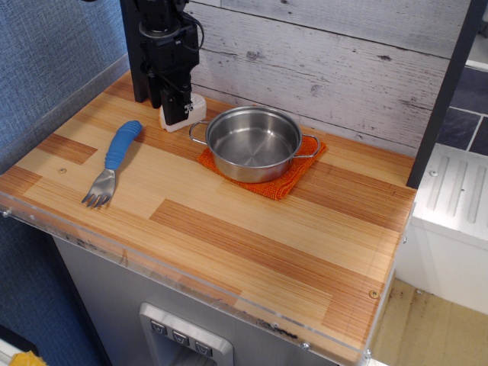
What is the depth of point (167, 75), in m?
0.474
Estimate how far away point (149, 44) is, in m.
0.468
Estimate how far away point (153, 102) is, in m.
0.541
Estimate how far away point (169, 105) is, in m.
0.489
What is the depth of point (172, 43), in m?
0.459
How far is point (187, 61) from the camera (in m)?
0.485
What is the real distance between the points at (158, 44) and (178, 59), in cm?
3.0
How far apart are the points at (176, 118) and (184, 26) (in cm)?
10.6
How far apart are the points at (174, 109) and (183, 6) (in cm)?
11.1
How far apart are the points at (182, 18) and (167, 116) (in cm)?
10.4
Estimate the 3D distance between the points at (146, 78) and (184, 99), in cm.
6.7
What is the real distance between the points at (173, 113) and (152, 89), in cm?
4.1
